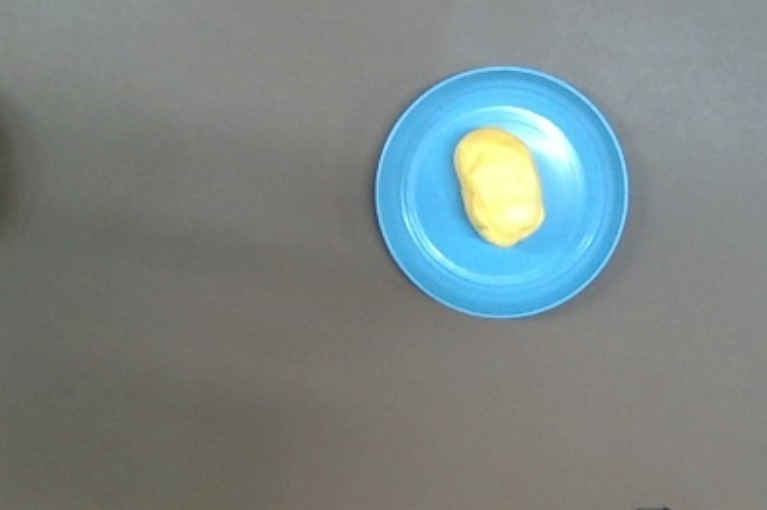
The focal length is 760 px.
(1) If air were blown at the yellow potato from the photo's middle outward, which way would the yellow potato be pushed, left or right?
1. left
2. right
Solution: 2
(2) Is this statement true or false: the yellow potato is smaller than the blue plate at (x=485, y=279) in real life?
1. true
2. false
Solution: 1
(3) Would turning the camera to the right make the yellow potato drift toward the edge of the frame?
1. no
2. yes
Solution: 1
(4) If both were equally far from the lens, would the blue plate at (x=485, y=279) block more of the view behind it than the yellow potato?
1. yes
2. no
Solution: 1
